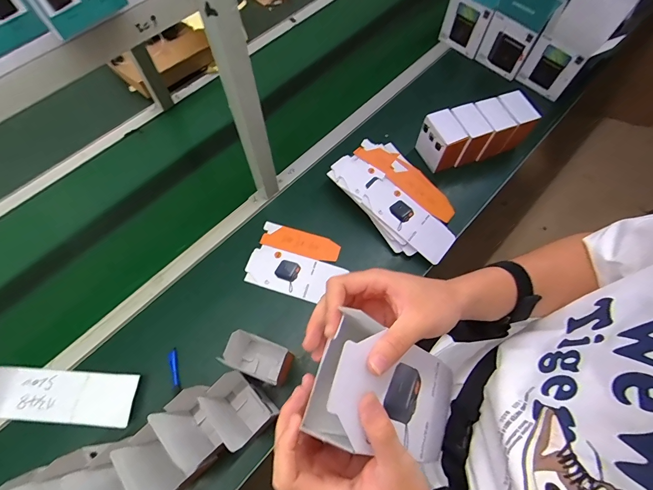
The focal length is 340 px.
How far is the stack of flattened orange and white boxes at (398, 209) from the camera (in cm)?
82.4
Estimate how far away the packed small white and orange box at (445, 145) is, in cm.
86.4
